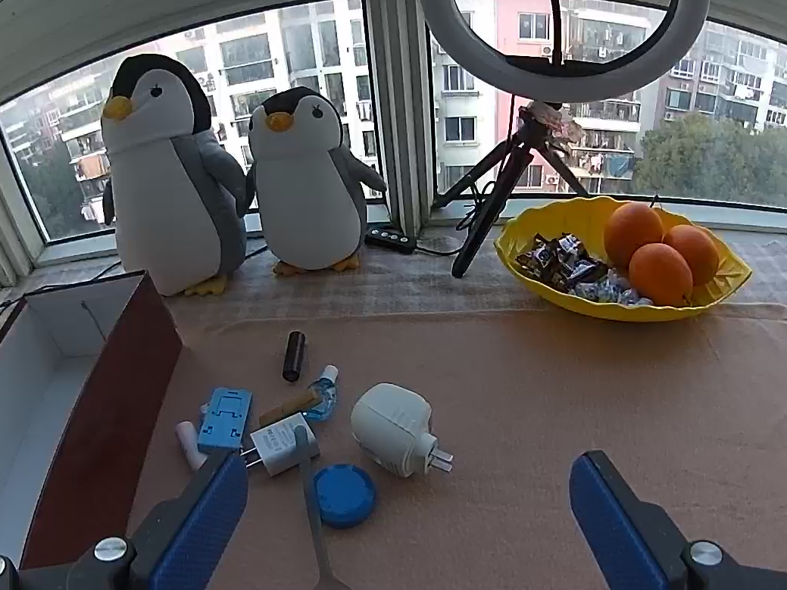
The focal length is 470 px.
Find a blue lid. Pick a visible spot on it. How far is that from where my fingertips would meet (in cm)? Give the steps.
Where the fingertips would meet: at (410, 456), depth ~ 12.9 cm
Blue lid: at (345, 496), depth ~ 32.1 cm
Ahead = object depth - fingertip depth = 32.1 - 12.9 = 19.2 cm
Right of the fingertips ~ -4.6 cm
Down from the fingertips ~ 8.5 cm
Total distance = sqrt(ahead**2 + right**2 + down**2) = sqrt(19.2**2 + (-4.6)**2 + 8.5**2) = 21.5 cm
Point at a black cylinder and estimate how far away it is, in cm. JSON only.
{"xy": [295, 354], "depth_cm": 43.4}
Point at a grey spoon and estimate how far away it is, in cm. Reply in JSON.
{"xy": [324, 560], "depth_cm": 29.4}
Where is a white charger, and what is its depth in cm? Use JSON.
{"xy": [283, 443], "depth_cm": 34.9}
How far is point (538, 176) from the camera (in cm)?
61.8
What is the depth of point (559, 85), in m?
0.387
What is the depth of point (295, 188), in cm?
48.2
